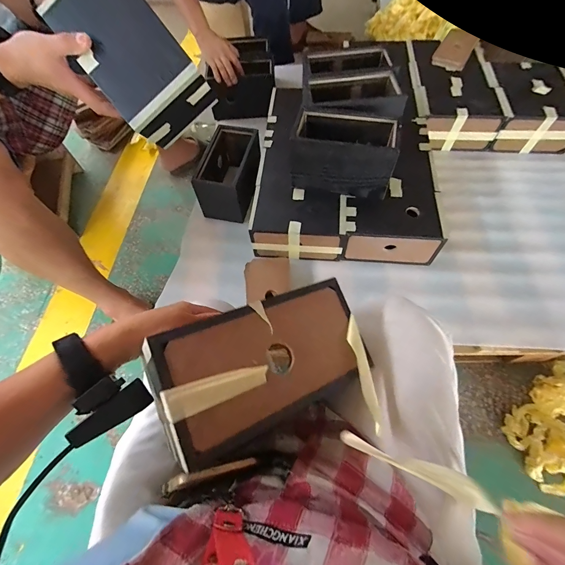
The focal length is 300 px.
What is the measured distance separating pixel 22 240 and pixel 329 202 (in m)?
0.598

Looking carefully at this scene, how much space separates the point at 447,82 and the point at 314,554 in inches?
44.22

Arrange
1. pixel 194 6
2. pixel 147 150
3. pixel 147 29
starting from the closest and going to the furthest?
pixel 147 29 < pixel 194 6 < pixel 147 150

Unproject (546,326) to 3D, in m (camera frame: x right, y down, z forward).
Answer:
(0.534, 0.088, 0.616)

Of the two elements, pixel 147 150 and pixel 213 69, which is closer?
pixel 213 69

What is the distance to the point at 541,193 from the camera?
82.6cm

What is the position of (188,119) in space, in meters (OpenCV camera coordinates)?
(-0.164, -0.286, 0.533)

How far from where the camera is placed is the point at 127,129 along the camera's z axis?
1162 millimetres

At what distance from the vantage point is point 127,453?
342 mm

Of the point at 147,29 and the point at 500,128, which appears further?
the point at 500,128

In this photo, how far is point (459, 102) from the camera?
0.835 m

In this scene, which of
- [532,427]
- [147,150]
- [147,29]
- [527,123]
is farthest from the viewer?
[147,150]

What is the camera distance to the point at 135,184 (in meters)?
1.080

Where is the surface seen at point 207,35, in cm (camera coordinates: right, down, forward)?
(-21.9, -72.0, 88.7)

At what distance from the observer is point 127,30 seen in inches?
20.57

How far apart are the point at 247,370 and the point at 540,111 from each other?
3.490 feet

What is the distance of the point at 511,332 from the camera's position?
626 mm

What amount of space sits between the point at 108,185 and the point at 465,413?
1.277m

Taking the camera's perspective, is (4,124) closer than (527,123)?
Yes

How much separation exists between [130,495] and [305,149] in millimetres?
617

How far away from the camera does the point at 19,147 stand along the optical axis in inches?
29.16

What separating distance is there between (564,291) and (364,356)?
2.115 feet

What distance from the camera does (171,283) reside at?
73.0 centimetres
